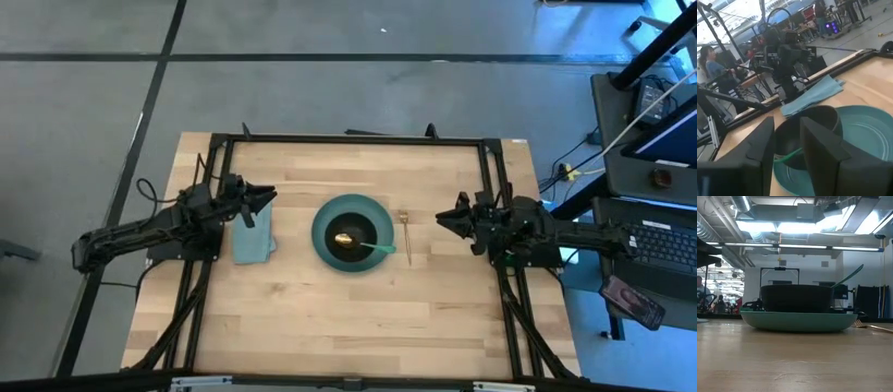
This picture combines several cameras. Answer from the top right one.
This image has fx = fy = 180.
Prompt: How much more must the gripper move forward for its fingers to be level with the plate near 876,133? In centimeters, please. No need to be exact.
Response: 19 centimeters or so.

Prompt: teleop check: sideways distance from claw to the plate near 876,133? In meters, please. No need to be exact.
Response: 0.19 meters right or so.

